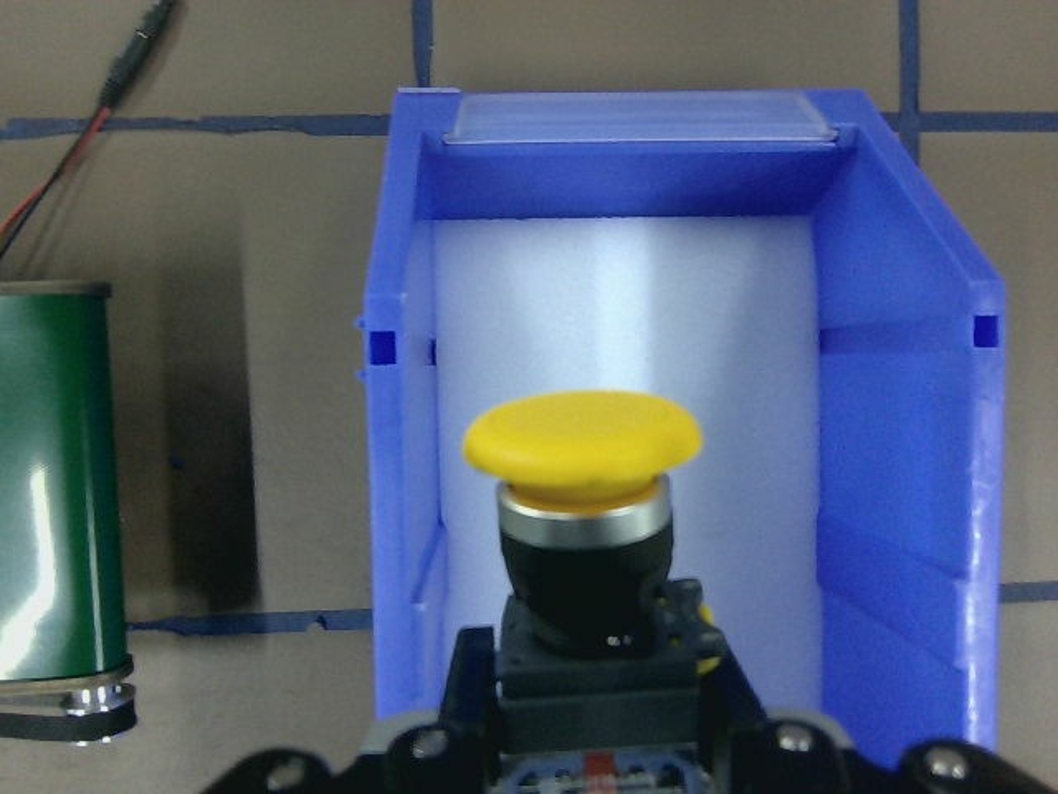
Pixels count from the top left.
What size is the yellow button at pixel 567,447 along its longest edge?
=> about 0.042 m
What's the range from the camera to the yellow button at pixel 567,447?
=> about 0.129 m
